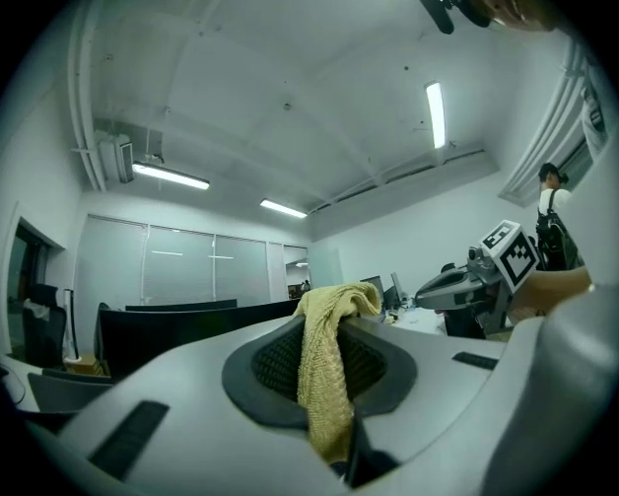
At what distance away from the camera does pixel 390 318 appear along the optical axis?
125.0cm

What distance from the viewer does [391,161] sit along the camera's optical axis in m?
2.709

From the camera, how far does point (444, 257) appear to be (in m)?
2.436

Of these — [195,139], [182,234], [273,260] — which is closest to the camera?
[195,139]

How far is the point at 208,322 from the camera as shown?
29.8 centimetres

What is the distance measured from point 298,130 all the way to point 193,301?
10.901 ft

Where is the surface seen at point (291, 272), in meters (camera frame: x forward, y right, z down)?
(3.819, -0.474, 0.644)

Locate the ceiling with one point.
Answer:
(289,93)

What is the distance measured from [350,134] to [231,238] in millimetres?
2968

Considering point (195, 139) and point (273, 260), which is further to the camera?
point (273, 260)

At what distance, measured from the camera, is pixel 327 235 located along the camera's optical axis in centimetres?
437.4

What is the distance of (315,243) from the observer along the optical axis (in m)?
4.447

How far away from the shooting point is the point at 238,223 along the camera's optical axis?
302.2 cm

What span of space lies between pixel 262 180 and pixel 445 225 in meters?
4.143

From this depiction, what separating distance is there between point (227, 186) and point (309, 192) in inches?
76.19

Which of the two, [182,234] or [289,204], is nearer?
[182,234]

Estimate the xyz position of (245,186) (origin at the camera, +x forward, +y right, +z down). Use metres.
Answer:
(3.313, -1.561, -1.495)

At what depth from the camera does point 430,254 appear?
2625mm
